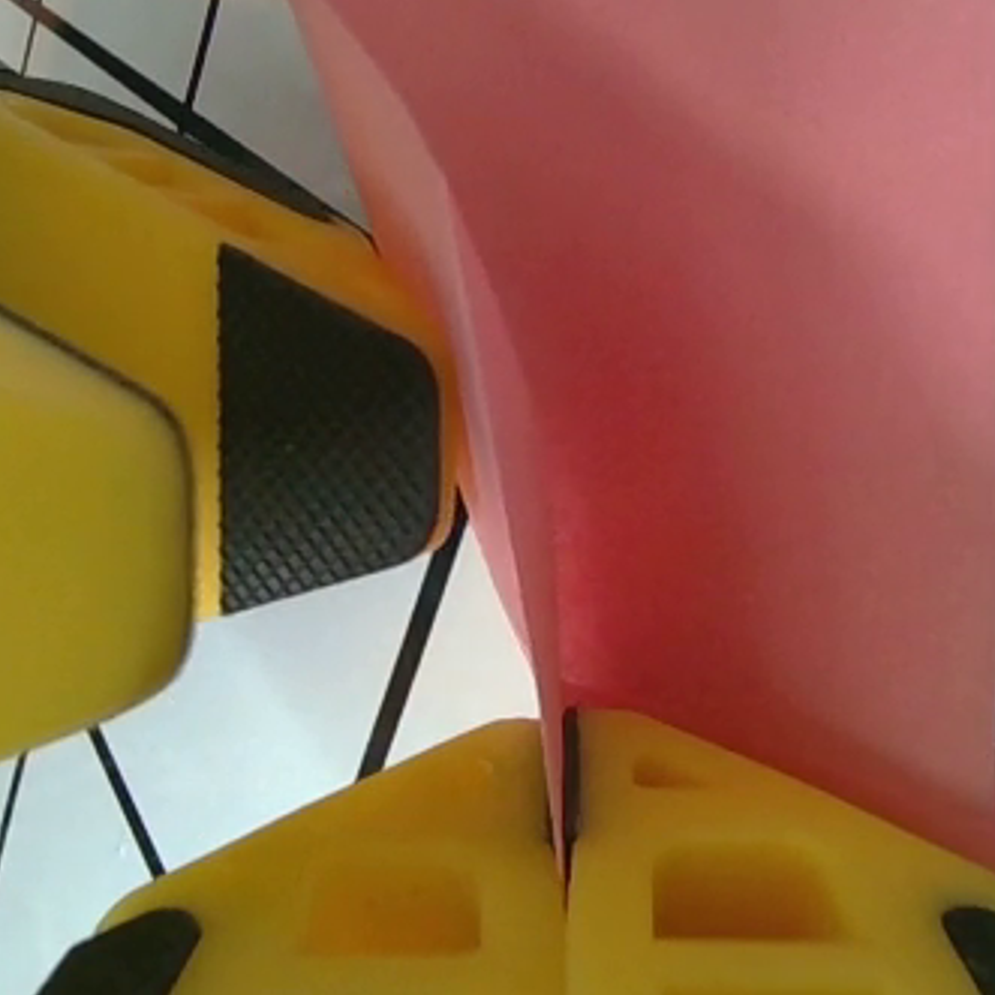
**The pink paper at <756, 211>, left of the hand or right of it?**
Right

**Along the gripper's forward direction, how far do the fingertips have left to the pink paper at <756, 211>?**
Around 2.4 centimetres

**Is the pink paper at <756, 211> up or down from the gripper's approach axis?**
Up

